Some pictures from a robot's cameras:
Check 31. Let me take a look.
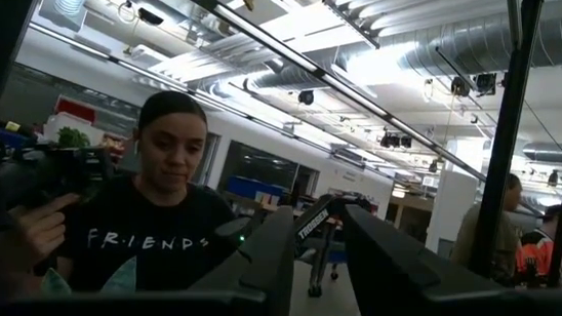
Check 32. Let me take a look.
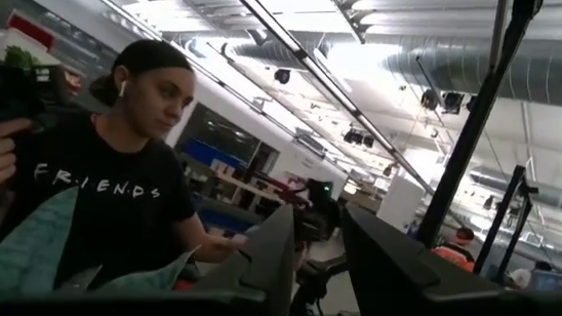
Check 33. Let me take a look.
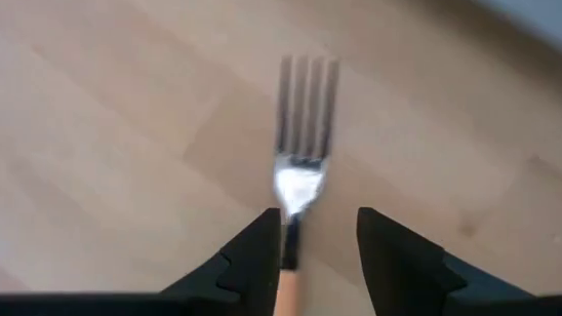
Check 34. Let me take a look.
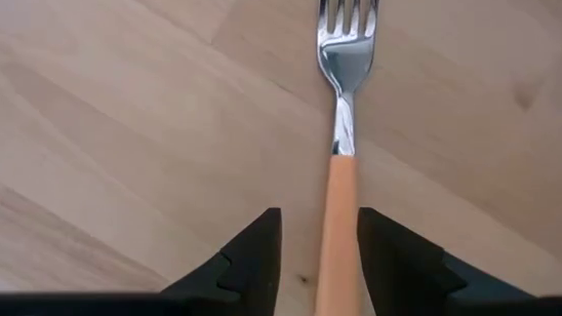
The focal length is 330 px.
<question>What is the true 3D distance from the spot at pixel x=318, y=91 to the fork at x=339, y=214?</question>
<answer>0.05 metres.</answer>
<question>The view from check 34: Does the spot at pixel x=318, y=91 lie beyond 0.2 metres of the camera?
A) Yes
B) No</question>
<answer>B)</answer>
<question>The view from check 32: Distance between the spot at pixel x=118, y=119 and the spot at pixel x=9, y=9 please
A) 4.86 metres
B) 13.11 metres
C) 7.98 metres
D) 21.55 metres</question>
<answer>A)</answer>
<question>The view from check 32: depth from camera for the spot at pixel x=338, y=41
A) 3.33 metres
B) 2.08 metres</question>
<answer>A)</answer>
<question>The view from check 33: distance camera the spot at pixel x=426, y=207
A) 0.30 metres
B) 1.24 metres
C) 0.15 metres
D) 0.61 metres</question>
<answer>C)</answer>
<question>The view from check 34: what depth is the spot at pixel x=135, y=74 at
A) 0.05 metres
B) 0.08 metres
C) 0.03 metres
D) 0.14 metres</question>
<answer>D)</answer>
